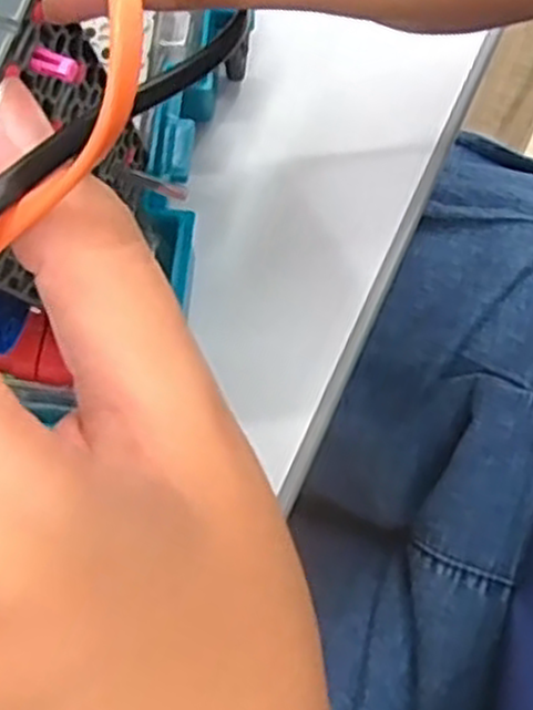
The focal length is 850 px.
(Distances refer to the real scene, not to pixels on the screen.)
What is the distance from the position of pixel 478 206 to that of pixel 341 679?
23.1 centimetres

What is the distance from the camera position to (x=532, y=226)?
0.42m

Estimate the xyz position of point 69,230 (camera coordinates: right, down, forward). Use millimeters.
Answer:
(-30, -19, 130)

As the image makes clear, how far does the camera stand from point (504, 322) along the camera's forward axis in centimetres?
41.6

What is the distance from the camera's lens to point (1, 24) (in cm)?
13.0

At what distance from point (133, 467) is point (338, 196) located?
0.16m

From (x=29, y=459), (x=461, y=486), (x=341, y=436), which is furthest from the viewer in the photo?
(x=341, y=436)

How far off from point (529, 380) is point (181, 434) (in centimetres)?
30.3

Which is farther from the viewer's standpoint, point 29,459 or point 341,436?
point 341,436

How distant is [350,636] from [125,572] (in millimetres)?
318

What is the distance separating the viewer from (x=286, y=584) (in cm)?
13.7

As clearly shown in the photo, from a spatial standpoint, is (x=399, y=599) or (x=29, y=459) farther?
(x=399, y=599)

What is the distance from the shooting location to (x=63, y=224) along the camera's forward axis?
0.13m

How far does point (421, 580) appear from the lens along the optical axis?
0.39m

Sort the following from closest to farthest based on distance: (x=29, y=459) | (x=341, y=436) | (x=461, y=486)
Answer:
(x=29, y=459) < (x=461, y=486) < (x=341, y=436)

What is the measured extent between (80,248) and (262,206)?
0.478 feet

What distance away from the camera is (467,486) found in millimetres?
387

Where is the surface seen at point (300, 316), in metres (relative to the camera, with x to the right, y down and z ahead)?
(0.011, -0.013, 0.268)

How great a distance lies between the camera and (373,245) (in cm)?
27.0

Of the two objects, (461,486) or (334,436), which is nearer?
(461,486)

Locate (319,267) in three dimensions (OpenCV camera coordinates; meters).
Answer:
(0.017, -0.028, 0.269)

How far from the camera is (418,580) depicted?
38.9 cm

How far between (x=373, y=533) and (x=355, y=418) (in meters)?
0.06
